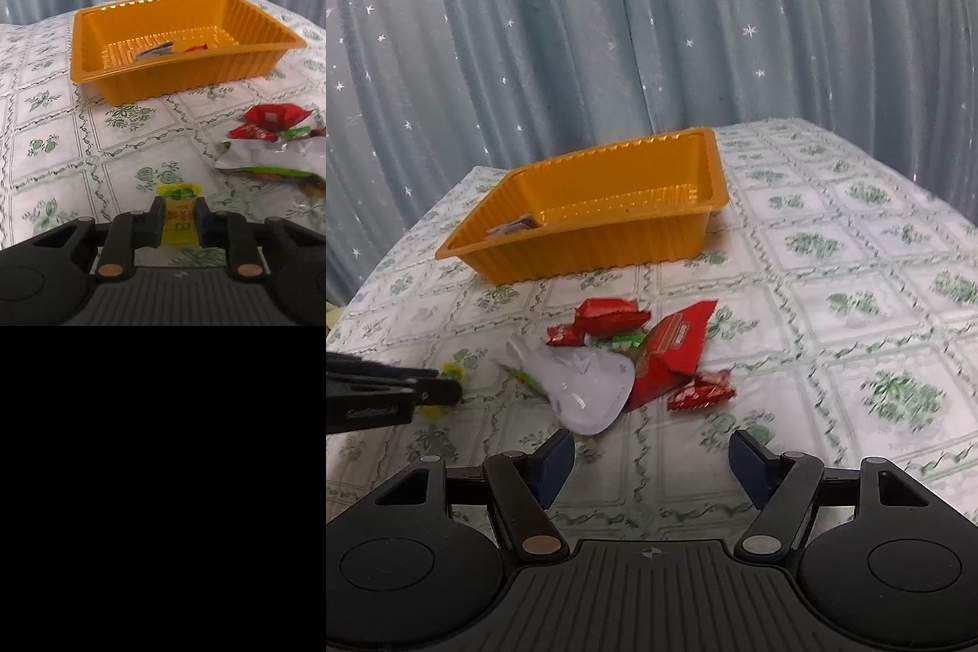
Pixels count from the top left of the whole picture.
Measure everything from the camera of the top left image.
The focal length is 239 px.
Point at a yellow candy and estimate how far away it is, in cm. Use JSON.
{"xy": [179, 214], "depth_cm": 14.1}
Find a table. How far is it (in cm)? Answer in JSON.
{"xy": [27, 134], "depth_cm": 23.1}
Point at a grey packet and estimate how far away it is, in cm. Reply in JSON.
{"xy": [155, 51], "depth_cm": 21.3}
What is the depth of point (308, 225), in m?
0.162
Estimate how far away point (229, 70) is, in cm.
26.3
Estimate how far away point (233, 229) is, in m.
0.086
